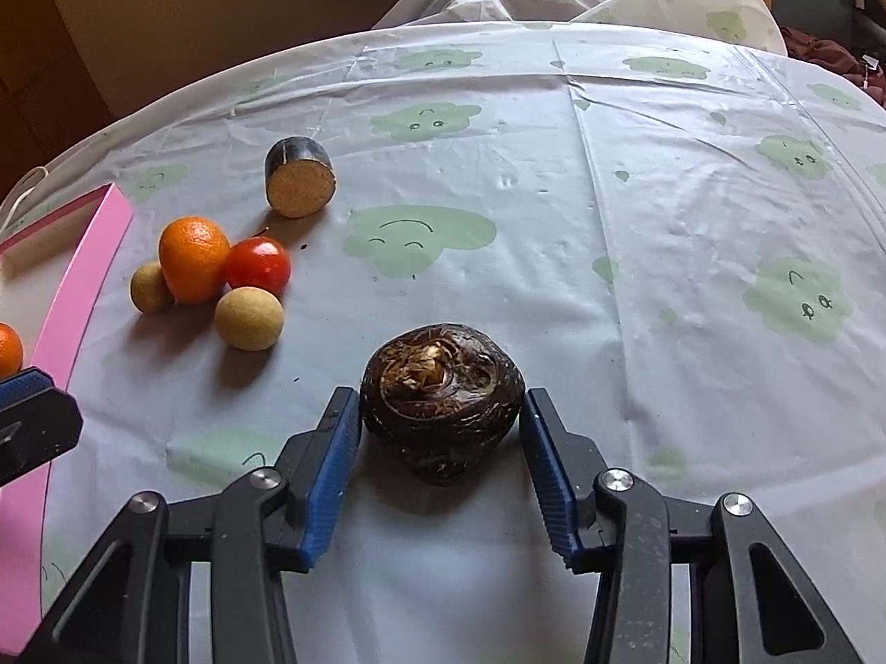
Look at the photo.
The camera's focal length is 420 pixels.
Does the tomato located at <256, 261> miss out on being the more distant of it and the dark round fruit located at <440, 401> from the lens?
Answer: no
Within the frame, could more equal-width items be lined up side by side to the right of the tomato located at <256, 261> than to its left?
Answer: yes
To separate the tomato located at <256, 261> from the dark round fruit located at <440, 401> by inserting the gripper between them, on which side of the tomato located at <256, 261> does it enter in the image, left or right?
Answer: right
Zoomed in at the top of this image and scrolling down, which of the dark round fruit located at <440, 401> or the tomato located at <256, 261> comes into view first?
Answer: the tomato
